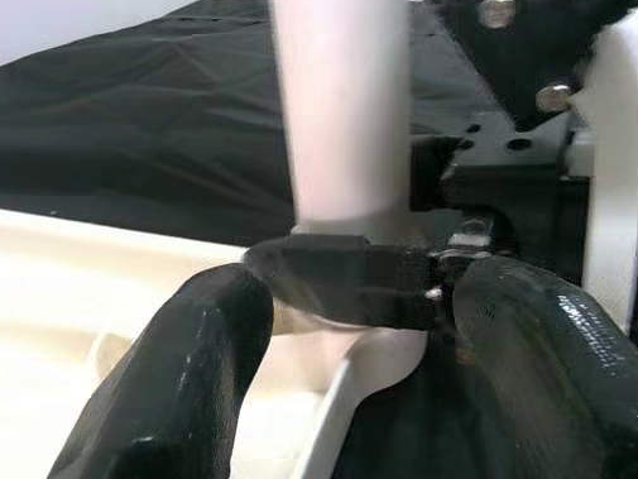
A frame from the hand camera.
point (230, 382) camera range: 0.075 m
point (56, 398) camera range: 0.186 m
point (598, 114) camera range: 0.104 m
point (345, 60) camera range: 0.134 m
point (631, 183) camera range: 0.105 m
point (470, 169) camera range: 0.125 m
